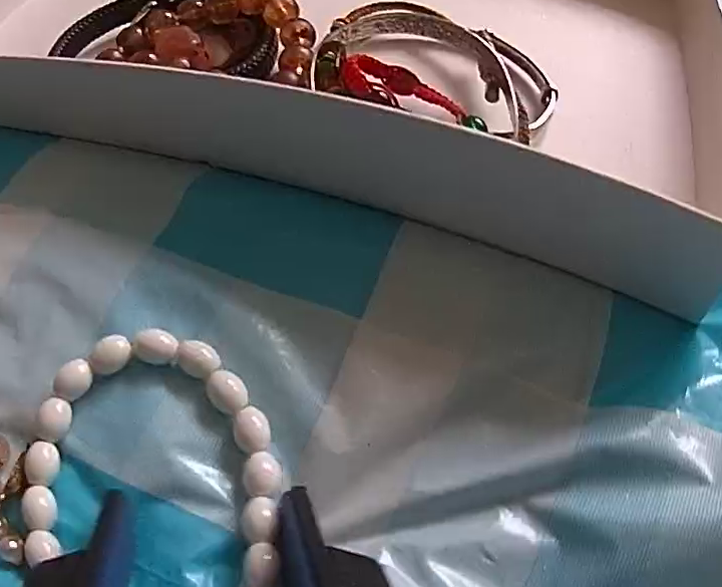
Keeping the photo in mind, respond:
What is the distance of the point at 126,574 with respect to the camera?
91 mm

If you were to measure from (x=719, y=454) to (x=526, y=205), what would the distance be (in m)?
0.071

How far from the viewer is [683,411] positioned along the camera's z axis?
0.412 feet

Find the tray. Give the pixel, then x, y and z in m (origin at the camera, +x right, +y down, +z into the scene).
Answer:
[303, 159], at (-0.013, -0.034, 0.152)

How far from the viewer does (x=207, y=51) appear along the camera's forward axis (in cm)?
18.7

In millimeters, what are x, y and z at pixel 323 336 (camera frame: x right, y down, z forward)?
(-8, 9, 136)

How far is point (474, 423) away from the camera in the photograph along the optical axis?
4.94 inches

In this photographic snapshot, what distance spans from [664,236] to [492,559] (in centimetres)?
7.8

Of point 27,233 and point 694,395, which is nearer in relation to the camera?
point 694,395

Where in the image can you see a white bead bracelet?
[254,461]

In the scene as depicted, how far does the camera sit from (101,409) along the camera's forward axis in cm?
12.2

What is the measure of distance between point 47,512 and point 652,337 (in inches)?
5.54

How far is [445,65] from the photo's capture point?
19.4cm

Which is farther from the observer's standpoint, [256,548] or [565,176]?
[565,176]

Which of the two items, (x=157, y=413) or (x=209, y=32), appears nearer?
(x=157, y=413)

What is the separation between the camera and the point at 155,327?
0.441 ft

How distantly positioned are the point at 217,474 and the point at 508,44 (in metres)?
0.173

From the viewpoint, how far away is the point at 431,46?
20.1 cm

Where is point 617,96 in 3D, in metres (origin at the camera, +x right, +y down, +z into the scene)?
(0.090, -0.067, 0.190)
